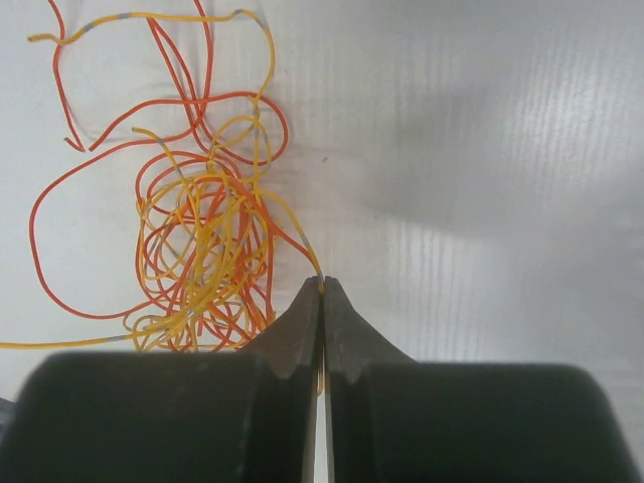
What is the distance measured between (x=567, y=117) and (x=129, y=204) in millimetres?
232

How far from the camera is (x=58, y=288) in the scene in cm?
28.6

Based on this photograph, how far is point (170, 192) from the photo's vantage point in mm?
222

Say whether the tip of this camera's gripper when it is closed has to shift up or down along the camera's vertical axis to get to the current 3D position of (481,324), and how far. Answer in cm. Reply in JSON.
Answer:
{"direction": "down", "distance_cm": 2.6}

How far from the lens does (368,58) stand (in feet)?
0.55

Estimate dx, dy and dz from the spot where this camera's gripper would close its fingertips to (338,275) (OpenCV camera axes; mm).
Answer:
(8, 2, 58)

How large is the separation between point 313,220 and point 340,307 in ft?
0.32

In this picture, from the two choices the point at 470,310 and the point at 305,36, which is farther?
the point at 470,310

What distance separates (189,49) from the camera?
0.19m

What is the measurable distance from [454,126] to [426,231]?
0.05 metres

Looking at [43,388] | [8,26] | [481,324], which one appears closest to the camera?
[43,388]

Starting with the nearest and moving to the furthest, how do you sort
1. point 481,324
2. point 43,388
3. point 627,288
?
point 43,388 < point 627,288 < point 481,324

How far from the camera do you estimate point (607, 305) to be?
17.2 cm

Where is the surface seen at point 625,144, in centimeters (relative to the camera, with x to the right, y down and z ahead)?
(11.6, -3.6, 15.0)

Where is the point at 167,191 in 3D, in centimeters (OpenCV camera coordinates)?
(-9.1, -2.7, 22.3)

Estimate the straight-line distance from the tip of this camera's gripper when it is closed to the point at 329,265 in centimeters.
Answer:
5.9

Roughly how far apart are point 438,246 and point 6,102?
0.887 ft

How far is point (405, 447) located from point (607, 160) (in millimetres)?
169

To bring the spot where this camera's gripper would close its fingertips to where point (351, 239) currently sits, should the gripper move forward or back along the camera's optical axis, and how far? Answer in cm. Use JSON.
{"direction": "forward", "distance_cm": 4.9}

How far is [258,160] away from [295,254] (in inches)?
2.08

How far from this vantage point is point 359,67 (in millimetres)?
170

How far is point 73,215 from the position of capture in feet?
0.83

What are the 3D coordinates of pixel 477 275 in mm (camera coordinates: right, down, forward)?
(72, 18, 185)

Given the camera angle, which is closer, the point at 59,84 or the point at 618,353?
the point at 618,353

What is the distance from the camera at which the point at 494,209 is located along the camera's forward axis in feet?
0.56

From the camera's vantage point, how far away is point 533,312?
18.3 centimetres
